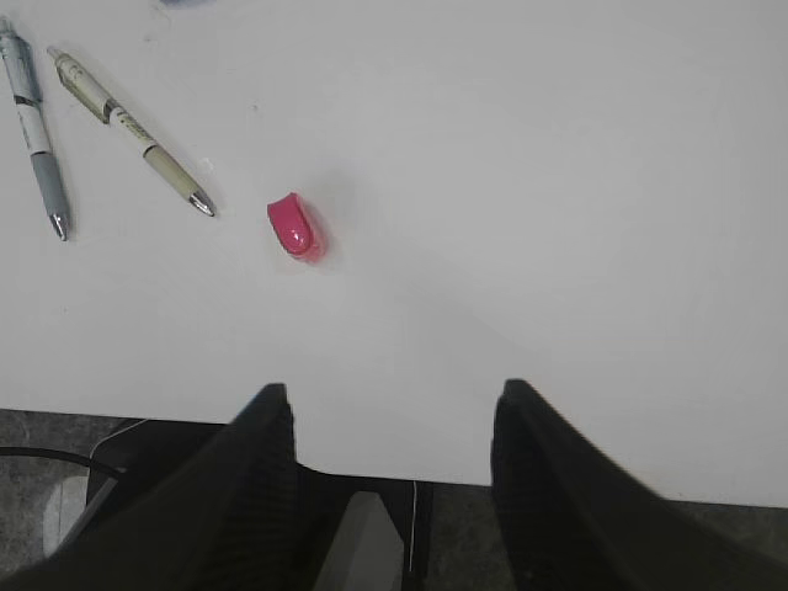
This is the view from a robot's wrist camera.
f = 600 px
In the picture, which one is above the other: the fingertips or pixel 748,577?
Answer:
The fingertips appear above pixel 748,577 in the picture.
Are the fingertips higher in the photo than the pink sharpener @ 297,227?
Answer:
No.
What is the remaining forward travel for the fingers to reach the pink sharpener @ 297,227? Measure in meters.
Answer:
0.213 m in the pointing direction.
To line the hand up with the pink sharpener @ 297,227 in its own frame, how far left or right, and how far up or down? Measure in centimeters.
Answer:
It's 4.7 cm to the left and 4.1 cm down in the gripper's frame.
